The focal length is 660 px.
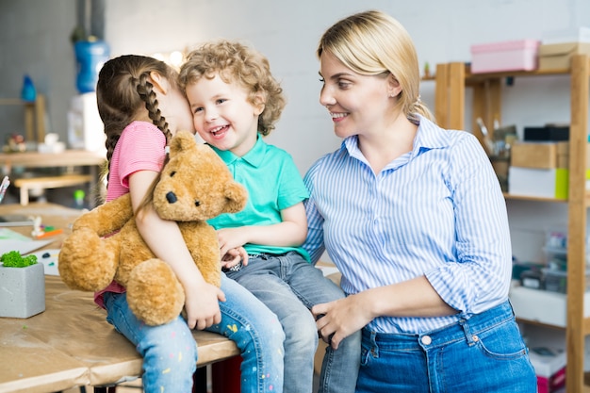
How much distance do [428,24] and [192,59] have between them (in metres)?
1.91

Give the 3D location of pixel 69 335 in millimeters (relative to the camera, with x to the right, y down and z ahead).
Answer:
(-419, 259, 1227)

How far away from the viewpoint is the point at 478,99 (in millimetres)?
2957

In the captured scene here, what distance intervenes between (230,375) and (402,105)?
85cm

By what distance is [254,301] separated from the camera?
123cm

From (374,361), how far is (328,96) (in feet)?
1.88

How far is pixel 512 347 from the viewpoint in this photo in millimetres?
1352

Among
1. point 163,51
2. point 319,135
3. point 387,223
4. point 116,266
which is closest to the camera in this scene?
point 116,266

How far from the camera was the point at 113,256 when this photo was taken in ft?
3.71

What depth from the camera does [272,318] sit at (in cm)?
120

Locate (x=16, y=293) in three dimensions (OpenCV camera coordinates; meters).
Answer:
(-0.57, 0.20, 1.34)

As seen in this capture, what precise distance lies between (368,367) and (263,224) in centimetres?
38

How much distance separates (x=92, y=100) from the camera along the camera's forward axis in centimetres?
507

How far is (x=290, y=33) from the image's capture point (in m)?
3.79

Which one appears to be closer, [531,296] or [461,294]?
[461,294]

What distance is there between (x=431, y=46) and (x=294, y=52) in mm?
960

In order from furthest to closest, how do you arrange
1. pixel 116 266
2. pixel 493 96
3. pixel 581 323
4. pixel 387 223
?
pixel 493 96 > pixel 581 323 > pixel 387 223 > pixel 116 266

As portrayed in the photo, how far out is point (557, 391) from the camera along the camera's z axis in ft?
8.51

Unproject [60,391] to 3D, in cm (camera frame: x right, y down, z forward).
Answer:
(-38, 32, 107)

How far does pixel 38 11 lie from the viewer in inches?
244

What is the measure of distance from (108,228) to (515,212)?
2133mm

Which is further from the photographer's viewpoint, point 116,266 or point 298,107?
point 298,107

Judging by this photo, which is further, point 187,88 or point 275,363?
point 187,88
